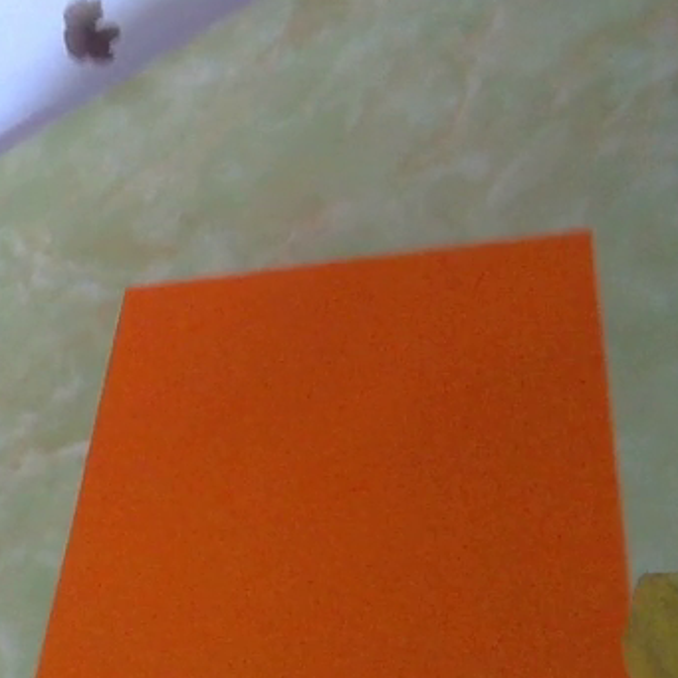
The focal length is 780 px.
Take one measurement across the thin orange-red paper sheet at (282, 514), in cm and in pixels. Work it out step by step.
Physical size: about 19.5 cm
Edges: (76, 514), (619, 514)
Size in the image = 619 - 76 = 543 px
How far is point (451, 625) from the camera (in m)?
0.233
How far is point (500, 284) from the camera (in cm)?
28.3
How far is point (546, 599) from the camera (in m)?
0.226
